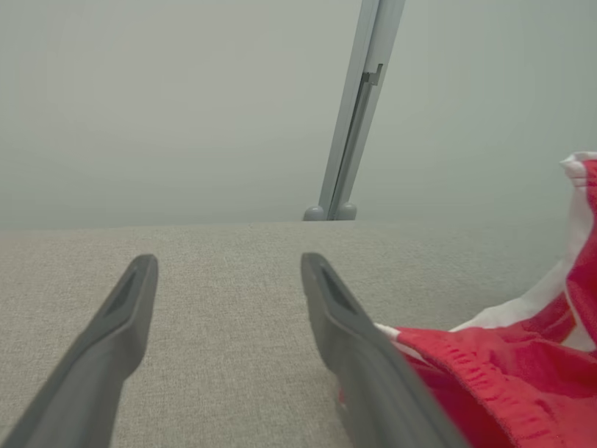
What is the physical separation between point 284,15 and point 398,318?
474 millimetres

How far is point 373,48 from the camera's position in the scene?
63.2 centimetres

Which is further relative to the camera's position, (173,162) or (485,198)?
(485,198)

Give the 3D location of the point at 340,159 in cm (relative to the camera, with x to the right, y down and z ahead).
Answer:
(7.7, -12.3, 71.6)

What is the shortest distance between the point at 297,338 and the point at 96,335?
0.19 metres

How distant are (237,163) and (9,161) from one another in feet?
1.21

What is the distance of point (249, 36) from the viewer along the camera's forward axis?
1.781 feet

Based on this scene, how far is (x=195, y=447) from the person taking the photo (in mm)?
168

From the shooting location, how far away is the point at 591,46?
759 mm

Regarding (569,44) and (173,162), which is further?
(569,44)

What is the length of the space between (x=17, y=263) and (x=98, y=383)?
288mm

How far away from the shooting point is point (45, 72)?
46.1 cm

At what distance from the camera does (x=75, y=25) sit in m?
0.45

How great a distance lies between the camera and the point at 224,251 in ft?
1.08

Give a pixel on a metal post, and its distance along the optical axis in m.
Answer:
[360,90], 0.665 m

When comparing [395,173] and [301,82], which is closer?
[301,82]

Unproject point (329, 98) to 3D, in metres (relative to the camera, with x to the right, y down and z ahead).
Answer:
(0.050, -0.213, 0.641)

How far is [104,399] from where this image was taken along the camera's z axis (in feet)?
0.20
